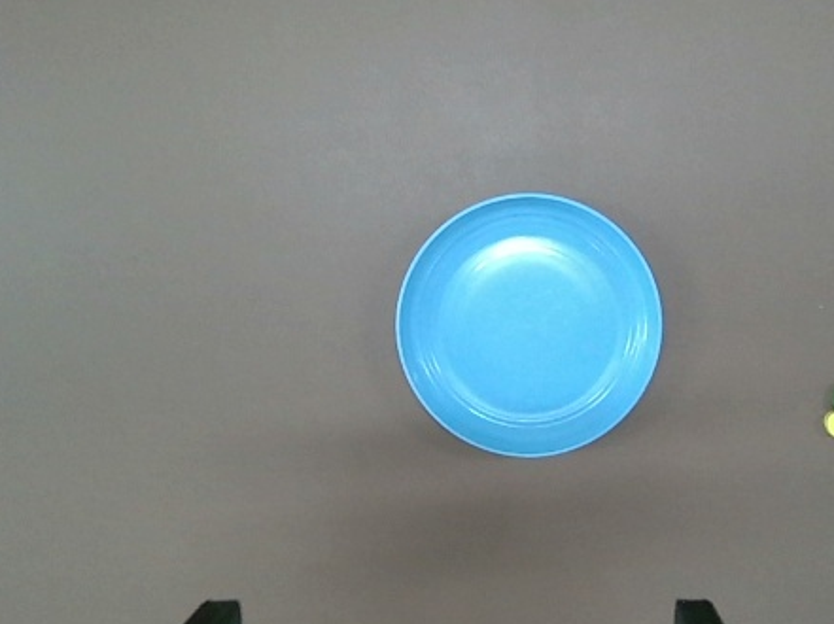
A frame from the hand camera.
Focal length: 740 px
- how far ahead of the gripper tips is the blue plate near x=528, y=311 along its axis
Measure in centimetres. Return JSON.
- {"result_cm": 40.6}
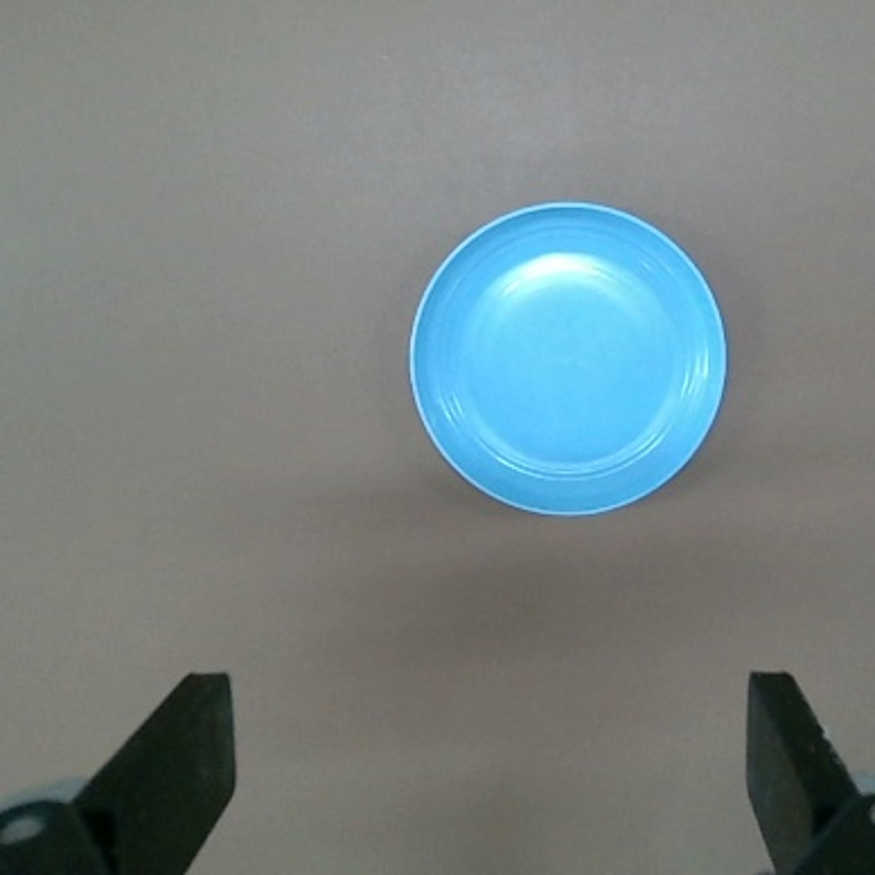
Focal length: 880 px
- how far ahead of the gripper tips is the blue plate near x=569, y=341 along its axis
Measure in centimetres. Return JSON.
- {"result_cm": 40.7}
